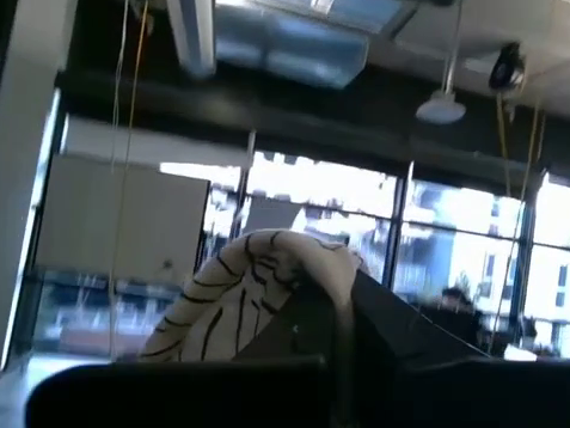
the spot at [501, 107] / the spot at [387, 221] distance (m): 1.43
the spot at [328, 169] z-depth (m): 3.15
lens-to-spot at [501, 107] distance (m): 3.26
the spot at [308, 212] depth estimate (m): 3.13
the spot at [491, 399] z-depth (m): 0.04
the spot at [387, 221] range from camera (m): 3.19
